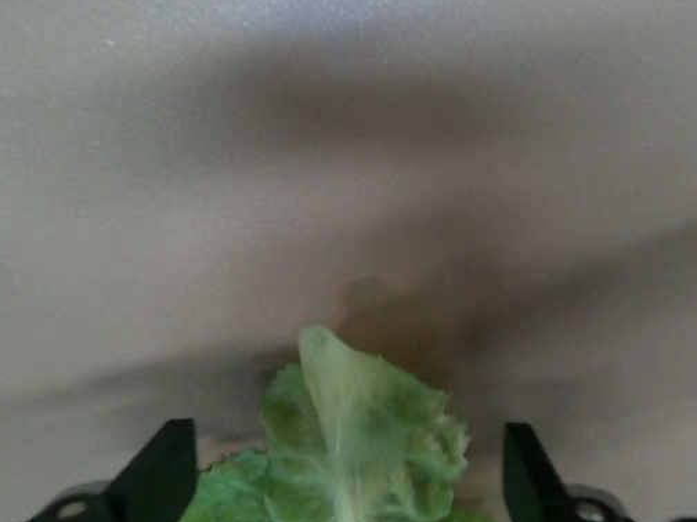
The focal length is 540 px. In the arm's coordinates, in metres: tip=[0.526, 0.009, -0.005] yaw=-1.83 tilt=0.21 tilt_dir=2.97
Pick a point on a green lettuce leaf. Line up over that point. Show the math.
Green lettuce leaf: at (349, 489)
Going straight down, the gripper lands at: (355, 437)
Error right in the picture ≈ -0.002 m
Error up in the picture ≈ -0.006 m
Picture right, in the arm's axes = (cos(yaw), sin(yaw)) = (cos(-1.83), sin(-1.83)) = (-0.256, -0.967)
Picture up, in the arm's axes = (-sin(yaw), cos(yaw)) = (0.967, -0.256)
Move = error right · picture right + error up · picture up = -0.002 · (-0.256, -0.967) + (-0.006) · (0.967, -0.256) = (-0.005, 0.003) m
New position = tip + move = (0.526, 0.009) + (-0.005, 0.003) = (0.521, 0.012) m
Length of the move = √((-0.005)² + 0.003²) = 0.006 m
Lined up before moving (within 0.02 m)? 0.006 < 0.02, so yes
